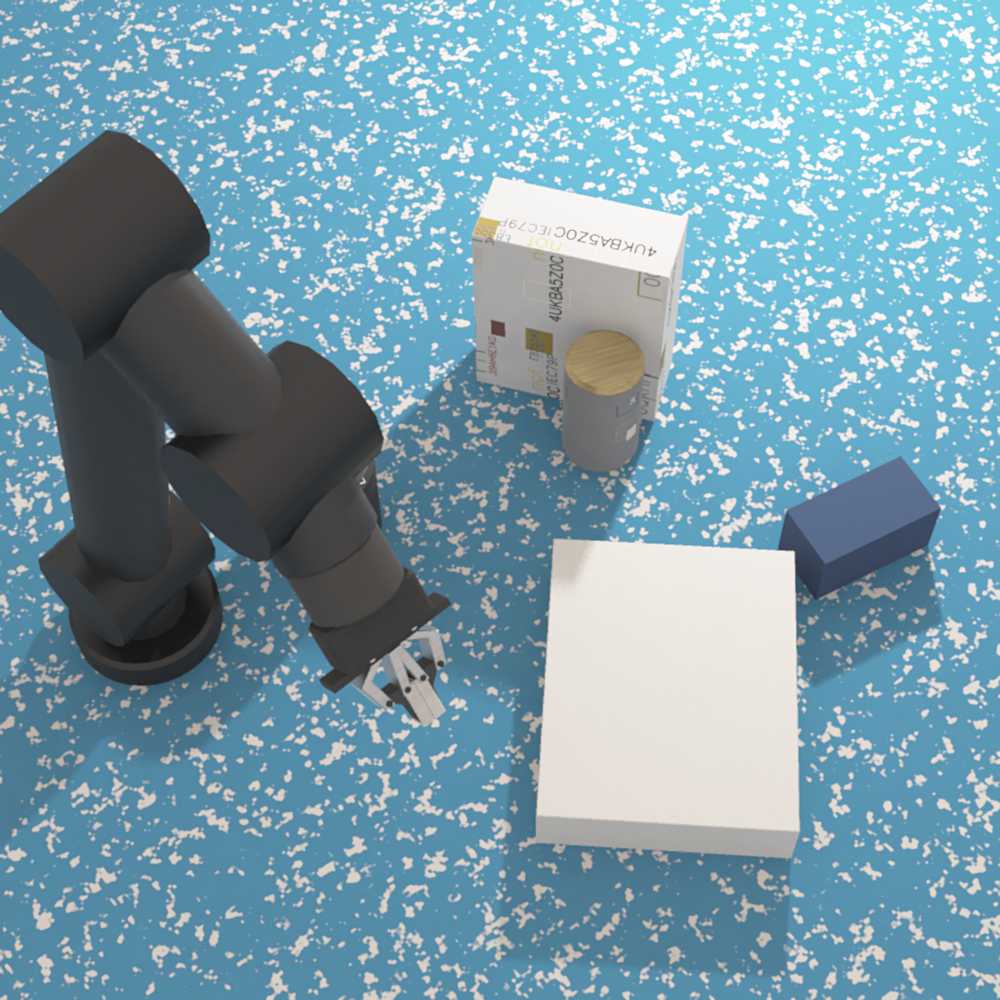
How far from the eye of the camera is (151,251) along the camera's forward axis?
103.2cm

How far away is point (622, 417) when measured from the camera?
5.061 feet

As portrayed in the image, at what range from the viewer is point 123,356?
3.478ft

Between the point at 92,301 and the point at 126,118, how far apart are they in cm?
88.1

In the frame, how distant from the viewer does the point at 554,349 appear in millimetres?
1592

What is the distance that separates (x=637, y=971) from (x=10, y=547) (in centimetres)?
63.3

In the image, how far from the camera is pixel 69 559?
1398 mm

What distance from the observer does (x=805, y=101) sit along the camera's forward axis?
6.046 feet

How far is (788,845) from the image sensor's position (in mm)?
1399

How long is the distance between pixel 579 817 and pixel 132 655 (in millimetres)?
381

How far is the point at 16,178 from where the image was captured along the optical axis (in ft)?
5.902

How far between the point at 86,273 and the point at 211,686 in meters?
0.565

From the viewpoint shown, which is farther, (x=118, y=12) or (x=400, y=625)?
(x=118, y=12)

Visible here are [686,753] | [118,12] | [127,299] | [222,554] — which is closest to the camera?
[127,299]

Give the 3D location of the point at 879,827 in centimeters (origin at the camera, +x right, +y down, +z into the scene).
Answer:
(29.2, 25.2, 143.3)

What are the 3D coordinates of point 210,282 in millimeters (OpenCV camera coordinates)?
(-268, -202, 1728)

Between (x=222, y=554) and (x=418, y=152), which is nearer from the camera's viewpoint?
(x=222, y=554)
